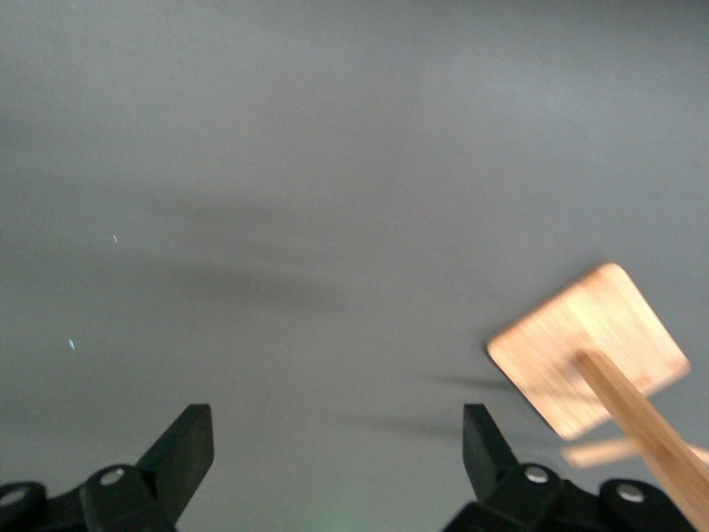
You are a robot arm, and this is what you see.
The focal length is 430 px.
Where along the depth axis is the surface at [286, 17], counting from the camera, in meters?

Around 0.383 meters

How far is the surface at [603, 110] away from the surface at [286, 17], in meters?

Around 0.303 meters

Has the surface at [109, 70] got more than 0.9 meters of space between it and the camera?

No

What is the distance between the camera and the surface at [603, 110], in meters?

Around 0.396 meters

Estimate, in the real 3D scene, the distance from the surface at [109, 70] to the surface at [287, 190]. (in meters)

Around 0.201 meters

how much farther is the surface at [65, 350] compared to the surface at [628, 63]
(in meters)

Around 0.125 meters

